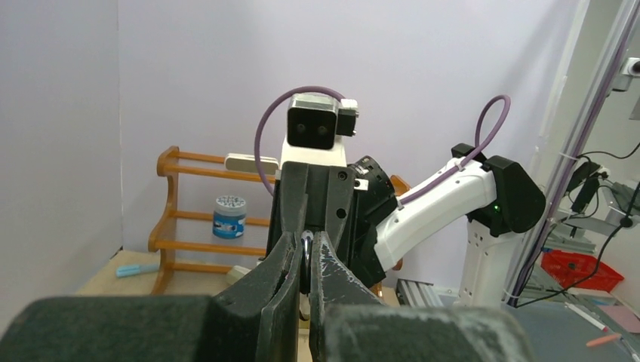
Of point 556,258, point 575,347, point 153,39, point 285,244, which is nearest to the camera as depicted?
point 285,244

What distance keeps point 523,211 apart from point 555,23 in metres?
0.60

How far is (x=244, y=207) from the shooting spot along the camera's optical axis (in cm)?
65.5

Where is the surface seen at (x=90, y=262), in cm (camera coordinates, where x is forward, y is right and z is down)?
(69.8, -51.0, 17.0)

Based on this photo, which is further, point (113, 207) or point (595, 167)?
point (595, 167)

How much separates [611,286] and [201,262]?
3155mm

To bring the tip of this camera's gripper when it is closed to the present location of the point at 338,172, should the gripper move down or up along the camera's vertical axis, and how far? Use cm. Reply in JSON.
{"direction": "up", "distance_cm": 3.4}

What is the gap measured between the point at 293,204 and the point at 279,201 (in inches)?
0.50

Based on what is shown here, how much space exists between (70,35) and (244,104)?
32.4 cm

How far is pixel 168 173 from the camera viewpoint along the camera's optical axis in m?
0.58

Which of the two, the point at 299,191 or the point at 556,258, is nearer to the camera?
the point at 299,191

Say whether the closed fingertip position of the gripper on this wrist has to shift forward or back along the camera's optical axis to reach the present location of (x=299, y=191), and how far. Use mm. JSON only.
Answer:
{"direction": "forward", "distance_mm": 102}

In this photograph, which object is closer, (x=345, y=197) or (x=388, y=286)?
(x=345, y=197)

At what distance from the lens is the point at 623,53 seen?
2.182 feet

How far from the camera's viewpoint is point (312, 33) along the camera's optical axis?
2.321 feet

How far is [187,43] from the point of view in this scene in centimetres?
69.9

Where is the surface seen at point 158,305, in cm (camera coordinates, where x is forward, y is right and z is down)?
(3.6, -1.8, 1.3)

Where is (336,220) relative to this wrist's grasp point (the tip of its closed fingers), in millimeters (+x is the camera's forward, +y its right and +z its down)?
(89, 17, 2)

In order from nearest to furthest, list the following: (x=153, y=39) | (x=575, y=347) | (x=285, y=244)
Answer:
(x=285, y=244)
(x=153, y=39)
(x=575, y=347)

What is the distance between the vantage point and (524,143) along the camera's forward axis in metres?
0.83

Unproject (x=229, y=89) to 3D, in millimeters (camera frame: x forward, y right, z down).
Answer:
(731, -214, -214)

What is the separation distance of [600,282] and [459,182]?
9.940 feet

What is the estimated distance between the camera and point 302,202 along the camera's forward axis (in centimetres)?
24.6

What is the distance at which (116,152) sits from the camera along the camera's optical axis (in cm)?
74.2

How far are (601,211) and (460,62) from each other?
51.5 cm

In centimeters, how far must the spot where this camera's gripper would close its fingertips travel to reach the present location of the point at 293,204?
9.8
